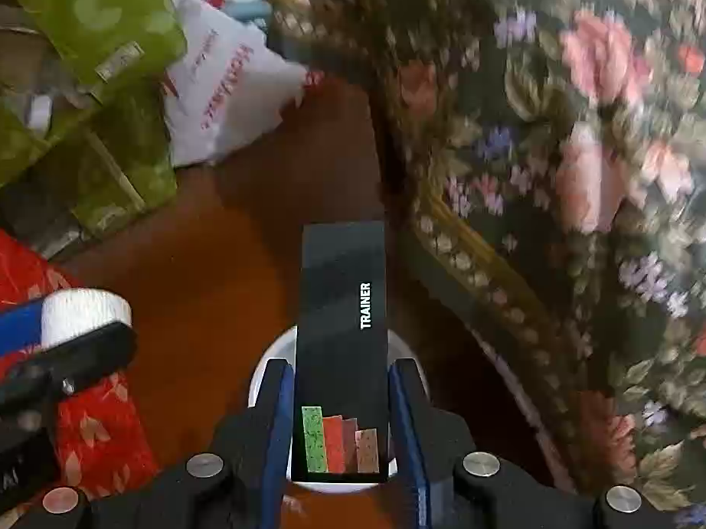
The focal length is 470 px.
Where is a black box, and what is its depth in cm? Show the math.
Pixel: (341, 328)
Opposite edges: (296, 350), (386, 351)
Span in pixels = sqrt((386 - 296)^2 + (351 - 350)^2) = 90 px
True span ≈ 2.4 cm
Depth = focal length * true span / span in pixels = 470 * 2.4 / 90 = 12.5 cm
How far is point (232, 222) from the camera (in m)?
0.810
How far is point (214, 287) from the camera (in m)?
0.764
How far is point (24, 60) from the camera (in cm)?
44.3
